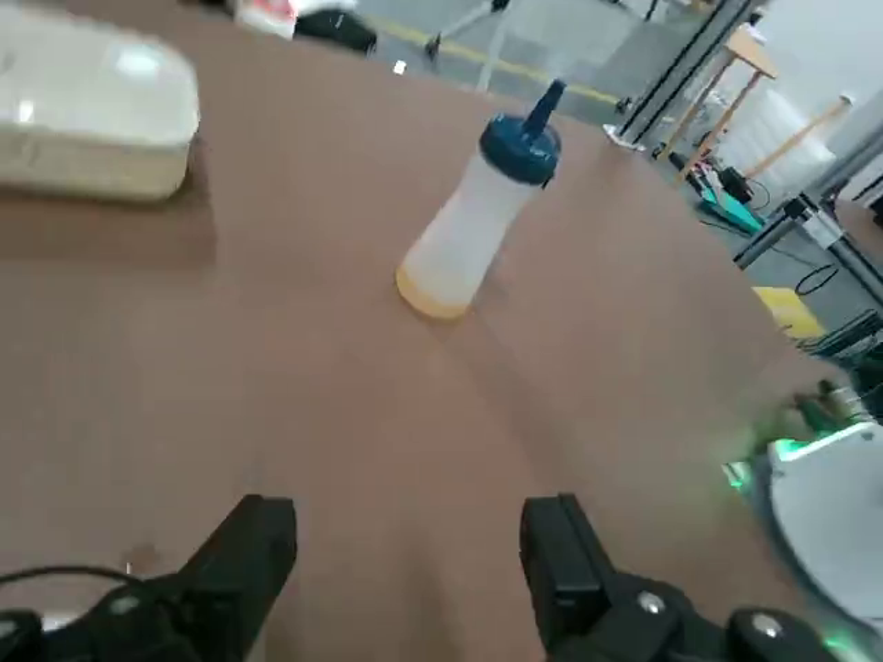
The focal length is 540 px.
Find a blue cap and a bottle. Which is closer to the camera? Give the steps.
Blue cap: pixel (519, 145), depth ≈ 33.9 cm
Bottle: pixel (439, 275), depth ≈ 41.8 cm
Comparison: 33.9 < 41.8
Closer: blue cap
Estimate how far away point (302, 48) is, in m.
0.621
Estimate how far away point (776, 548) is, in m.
0.455
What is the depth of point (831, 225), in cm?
120.1
